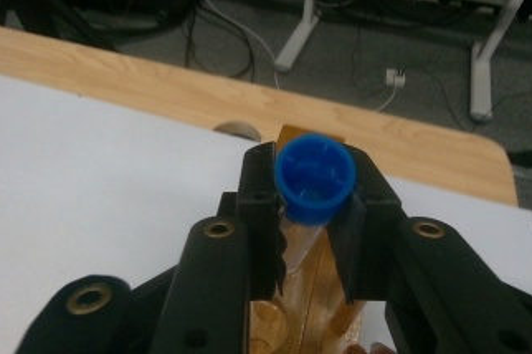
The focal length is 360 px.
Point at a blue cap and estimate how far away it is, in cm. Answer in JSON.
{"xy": [314, 164], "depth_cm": 9.7}
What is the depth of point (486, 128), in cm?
126.4
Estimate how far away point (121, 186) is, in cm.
27.3
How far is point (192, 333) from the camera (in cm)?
4.8
